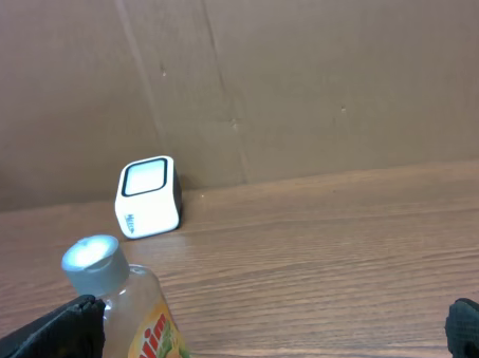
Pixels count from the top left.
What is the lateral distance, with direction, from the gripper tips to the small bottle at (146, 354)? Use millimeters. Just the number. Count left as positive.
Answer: 85
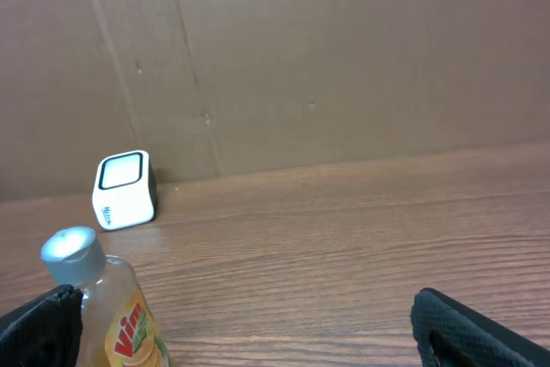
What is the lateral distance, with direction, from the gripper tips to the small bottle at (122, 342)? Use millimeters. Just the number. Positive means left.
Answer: 86
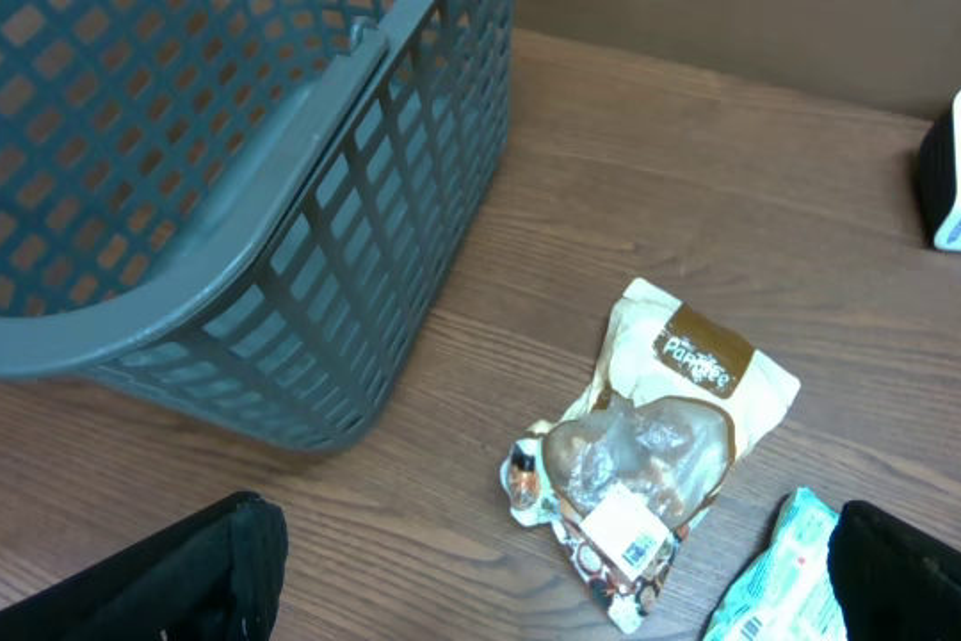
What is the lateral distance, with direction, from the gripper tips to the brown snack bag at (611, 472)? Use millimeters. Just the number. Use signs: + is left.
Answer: -40
